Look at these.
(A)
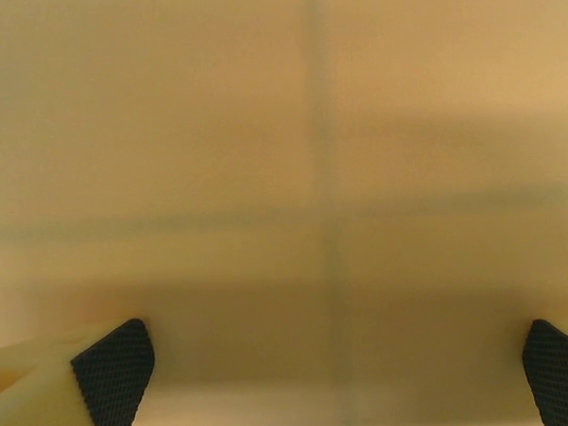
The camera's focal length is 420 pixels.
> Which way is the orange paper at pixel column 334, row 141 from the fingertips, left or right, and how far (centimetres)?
Roughly 0.1 centimetres to the left for the orange paper at pixel column 334, row 141.
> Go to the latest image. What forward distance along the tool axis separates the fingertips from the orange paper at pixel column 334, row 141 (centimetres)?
1.2 centimetres along the approach axis.
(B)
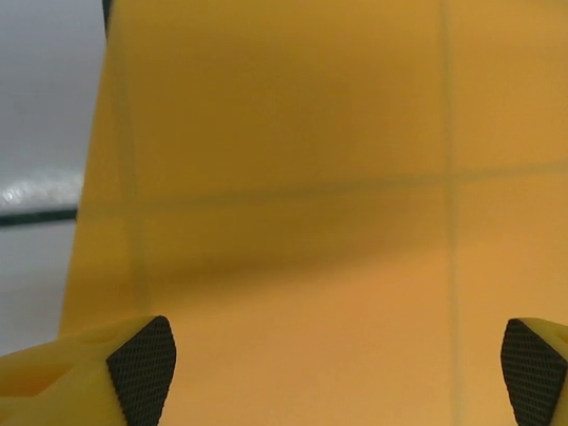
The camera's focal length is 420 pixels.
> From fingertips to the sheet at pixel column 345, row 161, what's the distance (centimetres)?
The fingertips are 5.5 centimetres from the sheet at pixel column 345, row 161.
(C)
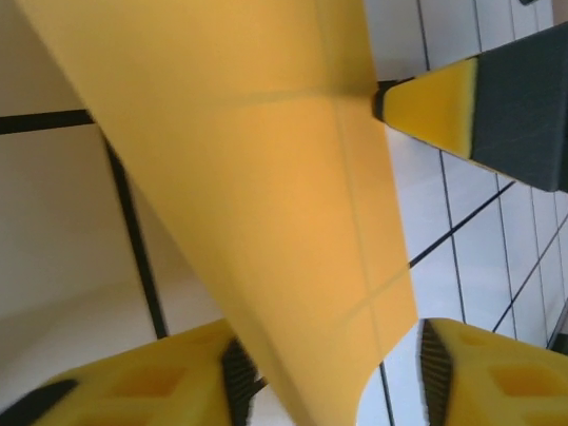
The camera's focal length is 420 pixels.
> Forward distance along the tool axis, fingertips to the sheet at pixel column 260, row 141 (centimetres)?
About 7.5 centimetres.
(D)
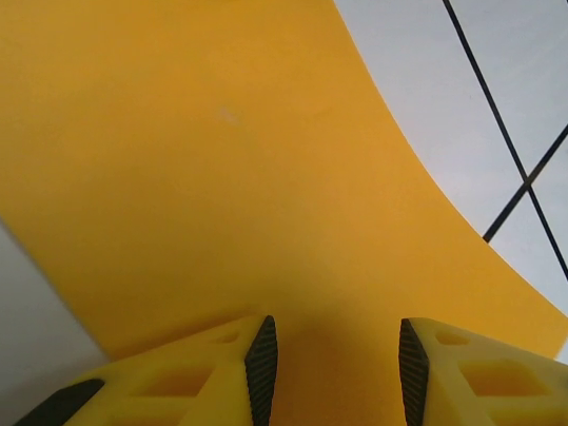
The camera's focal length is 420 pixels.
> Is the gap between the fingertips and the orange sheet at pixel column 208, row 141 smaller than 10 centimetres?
Yep.
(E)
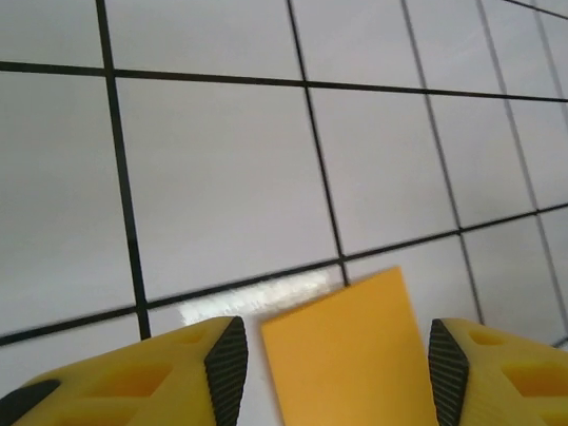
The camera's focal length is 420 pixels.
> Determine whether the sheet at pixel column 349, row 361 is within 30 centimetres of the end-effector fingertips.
Yep.
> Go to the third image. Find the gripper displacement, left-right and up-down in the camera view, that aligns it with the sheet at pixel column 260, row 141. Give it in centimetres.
About 2.8 centimetres to the left and 1.9 centimetres up.
